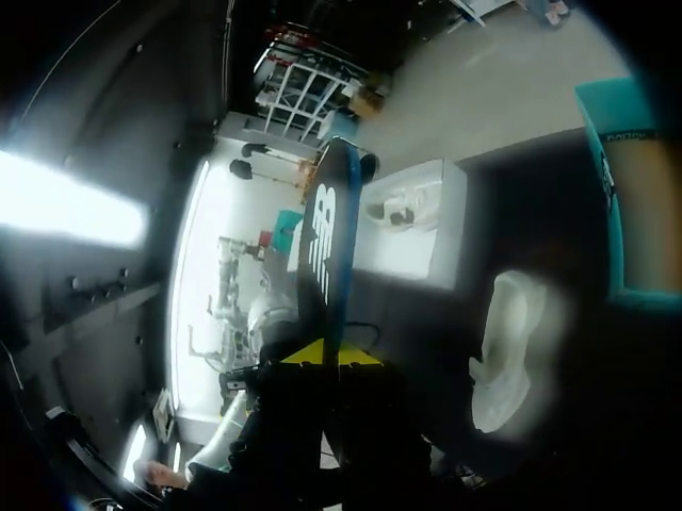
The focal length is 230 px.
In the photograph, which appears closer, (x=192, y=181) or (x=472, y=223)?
(x=472, y=223)

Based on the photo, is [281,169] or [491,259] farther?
[281,169]

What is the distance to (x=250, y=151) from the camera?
4.089 m

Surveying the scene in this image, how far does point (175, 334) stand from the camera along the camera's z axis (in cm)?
375.1

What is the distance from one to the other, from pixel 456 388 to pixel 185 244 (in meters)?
4.756

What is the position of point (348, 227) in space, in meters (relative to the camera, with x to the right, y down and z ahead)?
(0.007, -0.014, 0.104)

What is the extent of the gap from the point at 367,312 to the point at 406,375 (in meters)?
0.282

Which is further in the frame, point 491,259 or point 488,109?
point 488,109

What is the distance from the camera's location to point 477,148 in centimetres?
118.8

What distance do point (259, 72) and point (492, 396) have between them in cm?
528.4

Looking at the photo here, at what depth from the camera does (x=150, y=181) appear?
2851mm

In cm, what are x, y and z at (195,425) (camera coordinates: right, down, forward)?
(-353.9, 431.0, 369.5)

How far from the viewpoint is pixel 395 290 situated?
0.649 meters

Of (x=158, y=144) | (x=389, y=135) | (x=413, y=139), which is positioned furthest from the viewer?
(x=158, y=144)

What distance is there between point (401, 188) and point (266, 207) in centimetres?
414.4

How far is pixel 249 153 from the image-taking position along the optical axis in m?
4.099

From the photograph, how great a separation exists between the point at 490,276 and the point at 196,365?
5.480 meters

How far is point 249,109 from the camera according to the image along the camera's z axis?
4.022 m

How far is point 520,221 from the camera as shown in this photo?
0.325 meters

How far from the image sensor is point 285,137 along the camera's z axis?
14.228ft

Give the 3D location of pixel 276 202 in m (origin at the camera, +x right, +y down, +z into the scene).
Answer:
(-1.171, -1.097, 4.391)

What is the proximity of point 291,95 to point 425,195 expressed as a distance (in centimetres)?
391.4

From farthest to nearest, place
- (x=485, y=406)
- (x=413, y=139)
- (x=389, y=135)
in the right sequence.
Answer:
(x=389, y=135)
(x=413, y=139)
(x=485, y=406)
